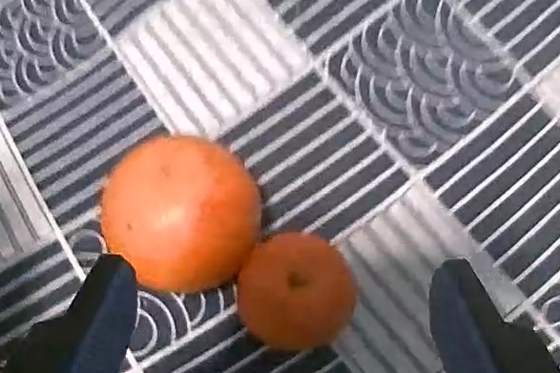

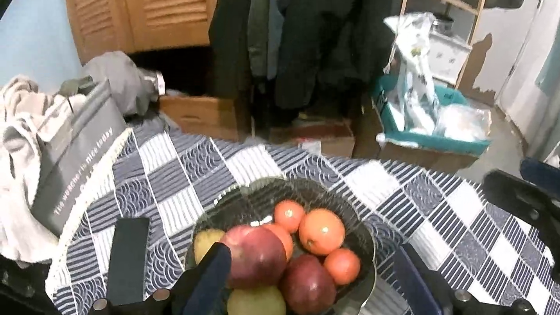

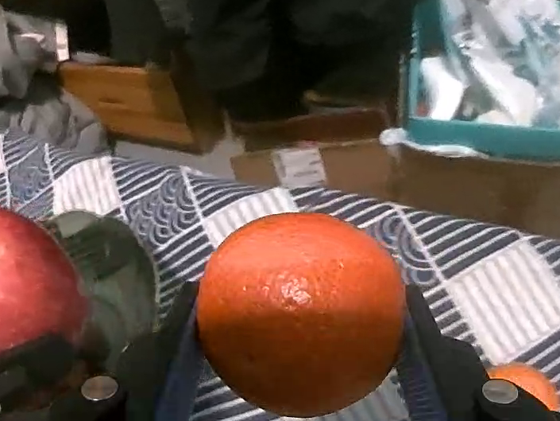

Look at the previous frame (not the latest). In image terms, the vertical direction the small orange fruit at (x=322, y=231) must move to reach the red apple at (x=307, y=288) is down.
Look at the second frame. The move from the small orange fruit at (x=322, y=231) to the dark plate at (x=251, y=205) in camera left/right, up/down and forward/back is 10.9 centimetres to the left, 2.6 centimetres up and 6.7 centimetres forward.
